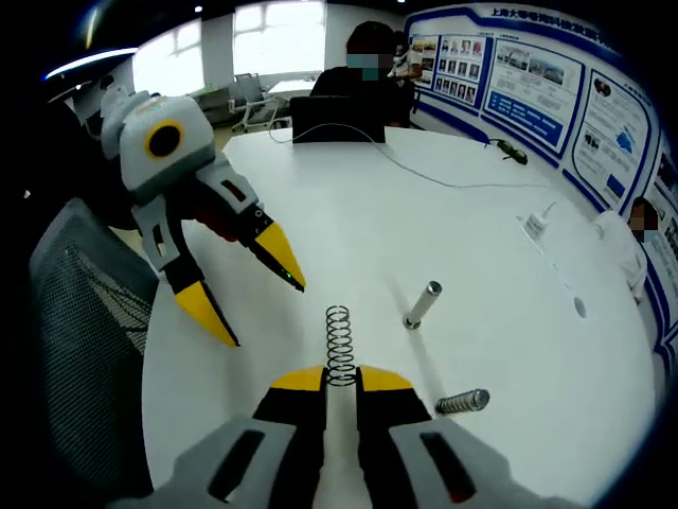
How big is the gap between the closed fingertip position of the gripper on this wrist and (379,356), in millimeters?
57

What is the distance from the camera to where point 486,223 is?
0.307 metres

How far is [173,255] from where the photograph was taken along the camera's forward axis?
112 mm

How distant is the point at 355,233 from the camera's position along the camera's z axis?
269 millimetres

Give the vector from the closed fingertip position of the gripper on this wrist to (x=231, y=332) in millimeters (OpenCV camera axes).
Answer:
(-71, -19, -7)

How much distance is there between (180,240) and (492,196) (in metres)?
0.503

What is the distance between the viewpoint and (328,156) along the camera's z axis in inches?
16.47

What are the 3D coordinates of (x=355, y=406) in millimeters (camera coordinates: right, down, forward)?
(10, 111, 145)

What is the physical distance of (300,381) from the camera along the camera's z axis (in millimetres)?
83

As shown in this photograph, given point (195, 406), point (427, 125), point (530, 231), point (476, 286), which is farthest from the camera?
point (427, 125)

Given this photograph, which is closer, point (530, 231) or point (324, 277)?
point (324, 277)

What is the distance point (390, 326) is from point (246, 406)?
143 millimetres

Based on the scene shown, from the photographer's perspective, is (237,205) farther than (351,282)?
No

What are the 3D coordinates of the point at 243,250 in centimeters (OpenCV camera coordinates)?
(-11.6, -1.3, 24.1)

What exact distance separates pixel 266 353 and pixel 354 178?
0.301m

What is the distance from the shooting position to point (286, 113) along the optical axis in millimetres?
1721

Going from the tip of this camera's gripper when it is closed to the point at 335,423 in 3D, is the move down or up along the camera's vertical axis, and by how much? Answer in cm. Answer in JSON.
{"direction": "down", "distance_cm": 5.9}

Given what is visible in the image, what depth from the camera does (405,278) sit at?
228mm

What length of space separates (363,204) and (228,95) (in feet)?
13.551

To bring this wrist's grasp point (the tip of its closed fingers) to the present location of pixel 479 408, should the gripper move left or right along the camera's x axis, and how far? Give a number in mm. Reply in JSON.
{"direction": "right", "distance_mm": 80}

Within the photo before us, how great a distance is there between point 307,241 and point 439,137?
63.9 centimetres

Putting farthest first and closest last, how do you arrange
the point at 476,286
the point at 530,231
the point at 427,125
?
the point at 427,125
the point at 530,231
the point at 476,286

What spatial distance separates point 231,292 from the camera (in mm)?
205

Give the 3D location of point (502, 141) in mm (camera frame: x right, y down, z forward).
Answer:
(670, -505, 654)

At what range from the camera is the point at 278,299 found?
204mm

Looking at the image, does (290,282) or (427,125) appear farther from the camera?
(427,125)

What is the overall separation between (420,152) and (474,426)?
1.790ft
